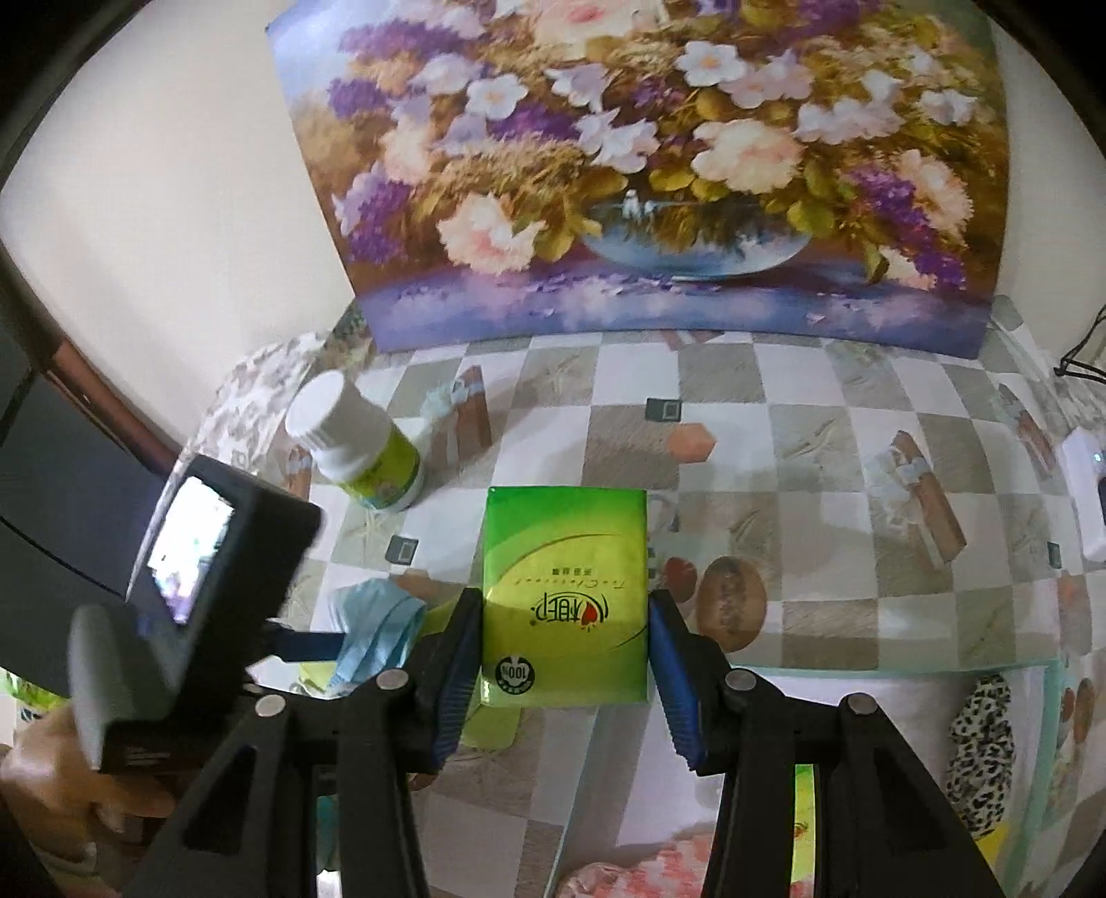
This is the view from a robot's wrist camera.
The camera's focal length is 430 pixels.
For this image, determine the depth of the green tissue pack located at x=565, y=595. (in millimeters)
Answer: approximately 111 millimeters
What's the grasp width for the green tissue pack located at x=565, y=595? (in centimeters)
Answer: approximately 4.4 centimeters
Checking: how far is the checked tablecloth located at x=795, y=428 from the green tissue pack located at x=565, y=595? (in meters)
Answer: approximately 0.220 meters
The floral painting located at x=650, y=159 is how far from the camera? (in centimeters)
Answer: approximately 22.3 centimeters
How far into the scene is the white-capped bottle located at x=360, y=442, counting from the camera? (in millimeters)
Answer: approximately 238 millimeters
